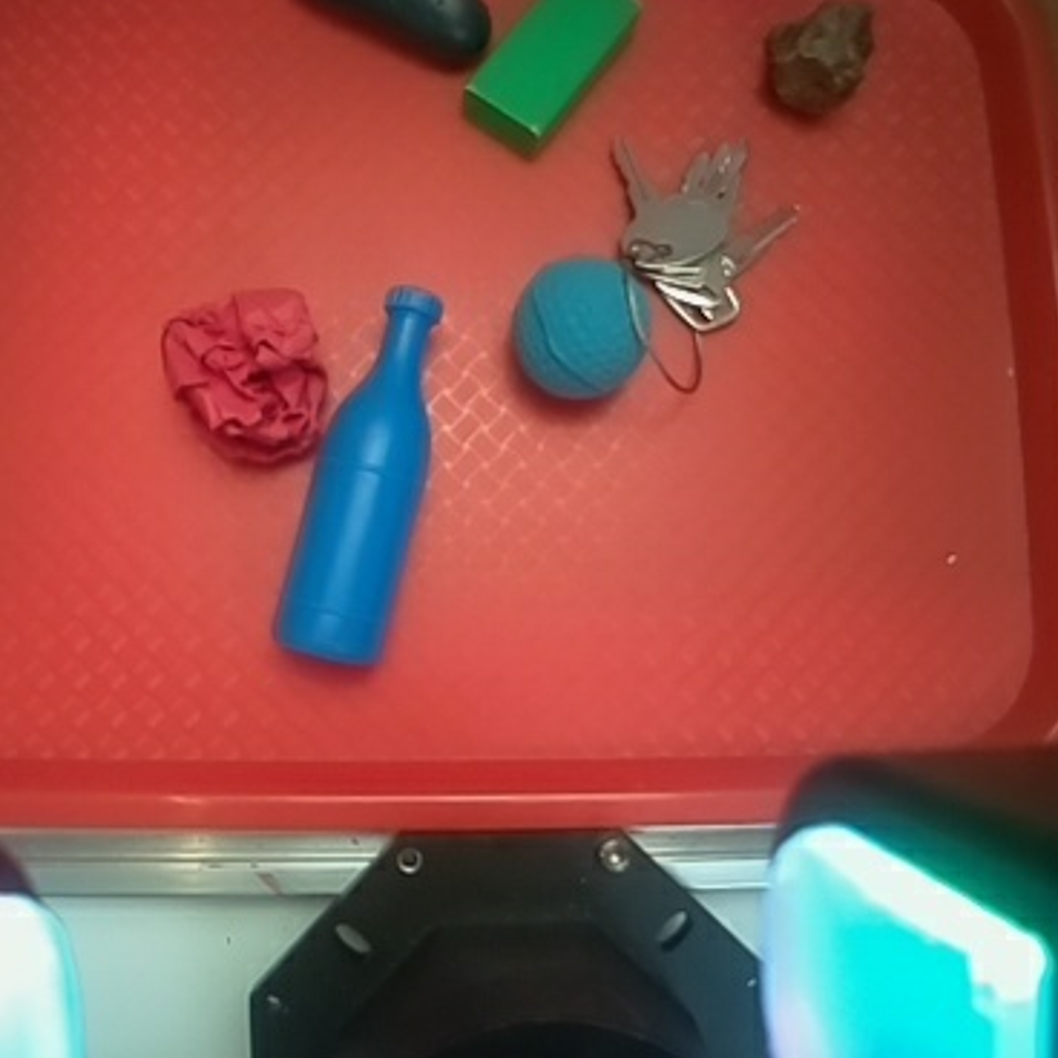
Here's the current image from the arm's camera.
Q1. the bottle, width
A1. around 0.032 m

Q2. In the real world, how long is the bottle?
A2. around 0.112 m

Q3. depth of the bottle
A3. around 0.272 m

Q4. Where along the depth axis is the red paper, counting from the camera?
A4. around 0.270 m

